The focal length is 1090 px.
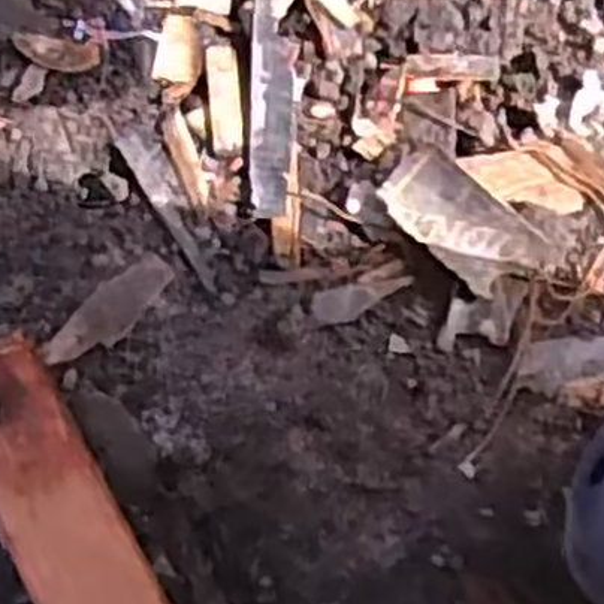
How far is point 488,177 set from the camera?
545mm

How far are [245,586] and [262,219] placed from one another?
166 mm

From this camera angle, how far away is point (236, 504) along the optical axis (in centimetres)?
47.0

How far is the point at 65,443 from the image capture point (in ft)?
1.278

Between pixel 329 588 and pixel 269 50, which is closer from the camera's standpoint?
pixel 329 588

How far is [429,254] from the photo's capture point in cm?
52.5

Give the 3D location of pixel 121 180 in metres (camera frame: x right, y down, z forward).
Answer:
(-0.085, -0.057, 0.507)

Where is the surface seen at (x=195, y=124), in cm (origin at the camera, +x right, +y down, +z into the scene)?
(-5.2, -8.6, 52.1)

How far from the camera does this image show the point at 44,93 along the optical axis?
0.504m

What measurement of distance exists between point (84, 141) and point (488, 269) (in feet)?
0.664

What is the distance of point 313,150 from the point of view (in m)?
0.538

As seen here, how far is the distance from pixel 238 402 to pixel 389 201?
12.1cm

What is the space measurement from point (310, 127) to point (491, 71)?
104mm

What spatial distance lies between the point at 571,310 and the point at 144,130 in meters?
0.225

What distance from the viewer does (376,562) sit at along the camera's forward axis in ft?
1.585

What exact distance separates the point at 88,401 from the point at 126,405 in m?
0.018

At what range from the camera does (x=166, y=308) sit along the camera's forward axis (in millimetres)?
493

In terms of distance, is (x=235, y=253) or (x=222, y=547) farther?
(x=235, y=253)

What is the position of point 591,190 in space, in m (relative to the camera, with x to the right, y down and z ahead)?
(0.145, -0.057, 0.560)

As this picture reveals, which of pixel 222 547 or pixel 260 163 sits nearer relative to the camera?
pixel 222 547

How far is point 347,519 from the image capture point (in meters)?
0.486
